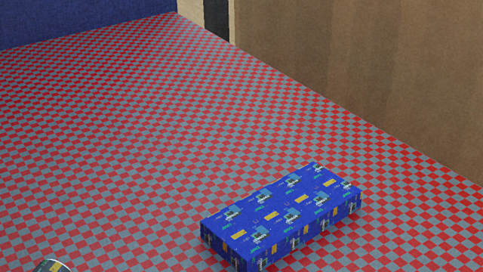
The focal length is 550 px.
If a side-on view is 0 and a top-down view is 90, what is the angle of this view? 32°.
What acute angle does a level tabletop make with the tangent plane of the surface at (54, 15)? 90°.
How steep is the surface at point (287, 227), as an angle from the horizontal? 0°.
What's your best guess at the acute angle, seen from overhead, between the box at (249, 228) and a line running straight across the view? 40°.
